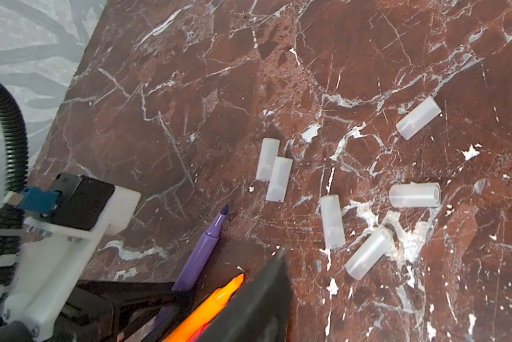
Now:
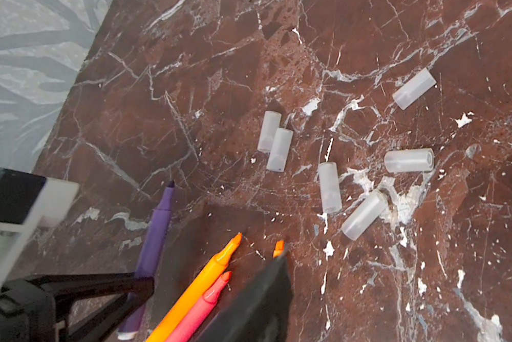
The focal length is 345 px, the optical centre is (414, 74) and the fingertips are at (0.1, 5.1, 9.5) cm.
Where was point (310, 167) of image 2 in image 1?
[311, 198]
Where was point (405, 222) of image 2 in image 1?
[412, 260]
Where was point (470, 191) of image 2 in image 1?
[479, 229]
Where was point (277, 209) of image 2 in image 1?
[278, 242]
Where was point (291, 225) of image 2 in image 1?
[292, 260]
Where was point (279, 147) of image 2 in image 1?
[278, 176]
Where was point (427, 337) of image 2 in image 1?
out of view
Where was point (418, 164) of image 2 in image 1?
[424, 200]
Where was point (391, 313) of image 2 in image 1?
out of view
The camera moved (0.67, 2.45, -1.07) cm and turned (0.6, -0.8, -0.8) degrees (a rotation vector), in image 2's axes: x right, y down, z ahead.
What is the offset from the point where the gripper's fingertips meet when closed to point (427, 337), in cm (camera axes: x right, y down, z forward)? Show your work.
Same point in image 1: out of view, so can't triangulate
Depth ≈ 22.1 cm
Right of the camera ≈ 0.8 cm
Down from the camera ≈ 15.7 cm
Offset = (right, down, depth) - fingertips = (0.8, 15.7, 22.1) - (0.1, 5.1, 9.5) = (0.7, 10.6, 12.6) cm
If I closed now, would that point be between the fingertips? no
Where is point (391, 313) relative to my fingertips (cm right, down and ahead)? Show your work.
Same point in image 1: out of view, so can't triangulate
Depth ≈ 23.6 cm
Right of the camera ≈ -1.6 cm
Down from the camera ≈ 15.2 cm
Offset = (right, down, depth) - fingertips = (-1.6, 15.2, 23.6) - (0.1, 5.1, 9.5) = (-1.7, 10.1, 14.1) cm
If I closed now, would that point be between the fingertips? no
